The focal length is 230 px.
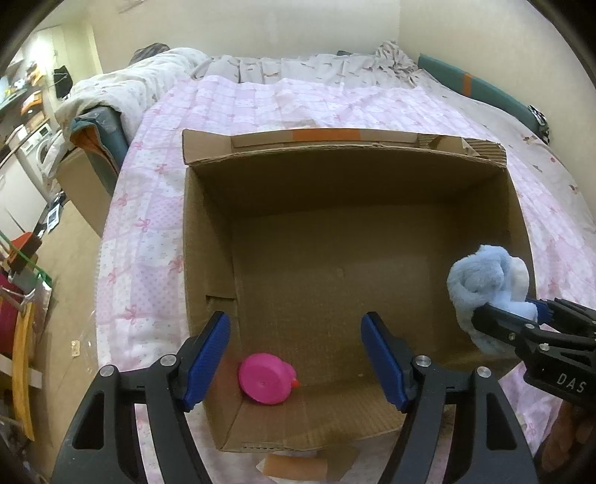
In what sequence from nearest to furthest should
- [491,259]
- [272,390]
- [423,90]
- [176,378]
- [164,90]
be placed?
[176,378] < [491,259] < [272,390] < [164,90] < [423,90]

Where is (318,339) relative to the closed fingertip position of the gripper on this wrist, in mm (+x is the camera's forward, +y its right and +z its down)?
(70, 21, 45)

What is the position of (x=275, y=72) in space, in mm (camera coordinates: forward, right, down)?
(701, -79, -720)

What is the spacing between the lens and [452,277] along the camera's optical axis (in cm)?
12.4

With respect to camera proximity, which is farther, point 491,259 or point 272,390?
point 272,390

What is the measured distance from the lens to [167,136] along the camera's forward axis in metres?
0.37

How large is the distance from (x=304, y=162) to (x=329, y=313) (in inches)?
5.31

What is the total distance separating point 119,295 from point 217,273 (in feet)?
0.61

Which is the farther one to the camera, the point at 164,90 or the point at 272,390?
the point at 164,90

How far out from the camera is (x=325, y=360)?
194 millimetres

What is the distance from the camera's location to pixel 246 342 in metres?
0.20

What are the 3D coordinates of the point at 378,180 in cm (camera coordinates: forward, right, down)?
(17.4, 6.8, -6.0)

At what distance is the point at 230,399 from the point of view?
138 millimetres

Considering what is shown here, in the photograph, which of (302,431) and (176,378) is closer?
(176,378)

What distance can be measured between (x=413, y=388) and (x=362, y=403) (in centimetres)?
10.7

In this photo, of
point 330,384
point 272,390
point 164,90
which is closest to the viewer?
point 272,390

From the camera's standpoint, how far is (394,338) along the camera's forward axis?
87 millimetres

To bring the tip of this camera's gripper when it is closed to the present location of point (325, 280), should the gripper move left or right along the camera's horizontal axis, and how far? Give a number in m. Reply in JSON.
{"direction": "right", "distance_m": 0.028}

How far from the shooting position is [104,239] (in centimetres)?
27.7

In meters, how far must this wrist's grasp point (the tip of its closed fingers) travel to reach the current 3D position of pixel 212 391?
0.07

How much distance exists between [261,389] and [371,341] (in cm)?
11.0

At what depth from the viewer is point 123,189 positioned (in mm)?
299

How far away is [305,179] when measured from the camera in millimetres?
164

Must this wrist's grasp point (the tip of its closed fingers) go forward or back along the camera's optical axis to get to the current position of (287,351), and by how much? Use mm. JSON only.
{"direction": "forward", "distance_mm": 67}

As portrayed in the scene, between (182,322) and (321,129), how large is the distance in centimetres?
30.1

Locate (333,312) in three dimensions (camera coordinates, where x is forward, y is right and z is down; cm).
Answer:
(20.8, 3.6, 5.5)

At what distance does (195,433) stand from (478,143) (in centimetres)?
41.8
